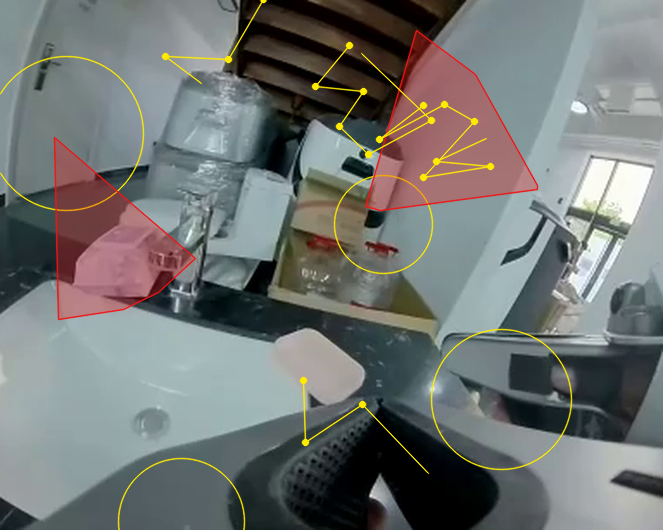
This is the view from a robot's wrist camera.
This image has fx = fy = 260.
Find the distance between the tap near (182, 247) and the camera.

31.8 centimetres

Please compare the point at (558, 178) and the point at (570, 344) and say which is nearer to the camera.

the point at (570, 344)

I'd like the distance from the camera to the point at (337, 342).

43.7 centimetres

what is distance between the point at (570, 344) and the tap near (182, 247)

38.7 centimetres

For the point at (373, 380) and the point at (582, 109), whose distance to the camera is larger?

the point at (582, 109)

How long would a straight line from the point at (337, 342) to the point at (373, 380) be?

9.4 centimetres

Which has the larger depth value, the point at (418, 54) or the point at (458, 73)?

the point at (418, 54)

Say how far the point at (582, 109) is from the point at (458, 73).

700.0 centimetres

